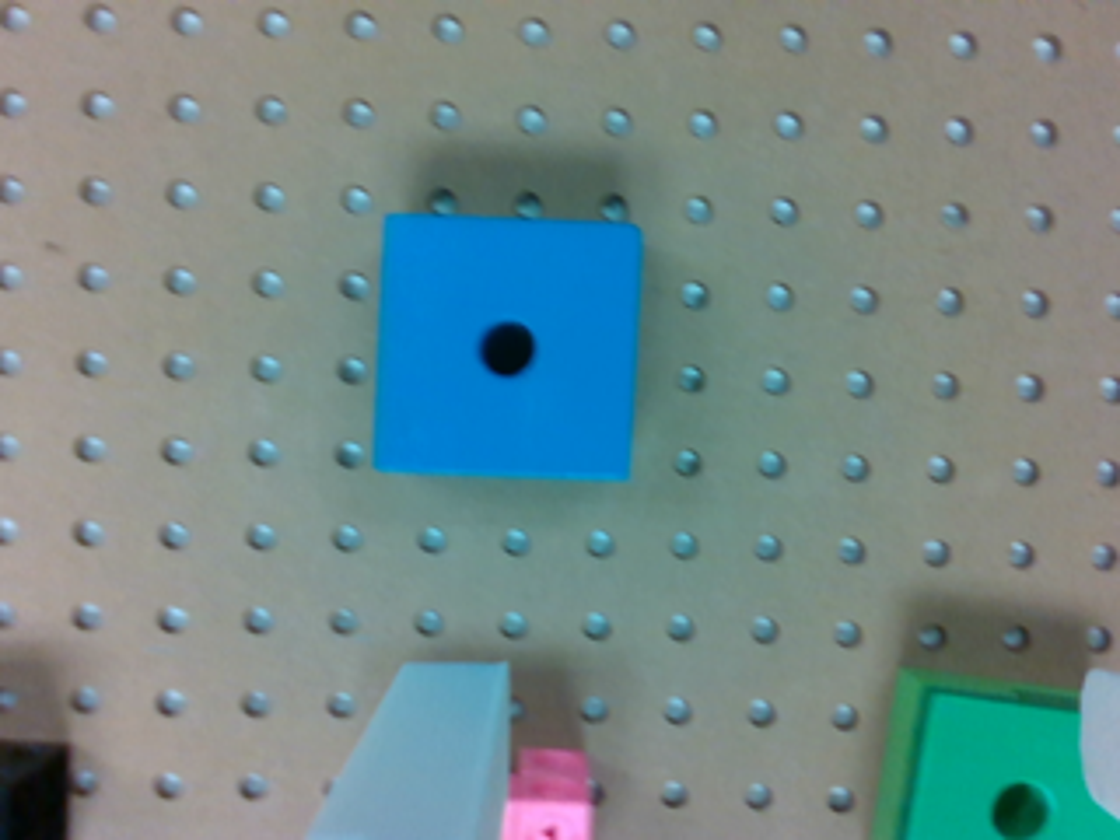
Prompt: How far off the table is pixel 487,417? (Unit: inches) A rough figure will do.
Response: It's 1 in up.

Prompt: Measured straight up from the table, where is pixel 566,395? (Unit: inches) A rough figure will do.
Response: Its height is 1 in.

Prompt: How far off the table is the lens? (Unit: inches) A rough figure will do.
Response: It's 13 in up.

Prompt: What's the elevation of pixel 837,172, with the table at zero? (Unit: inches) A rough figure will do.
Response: It's 0 in up.

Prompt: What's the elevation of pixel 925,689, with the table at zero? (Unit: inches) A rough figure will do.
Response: Its height is 1 in.

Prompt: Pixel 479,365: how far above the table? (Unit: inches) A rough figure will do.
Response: It's 1 in up.

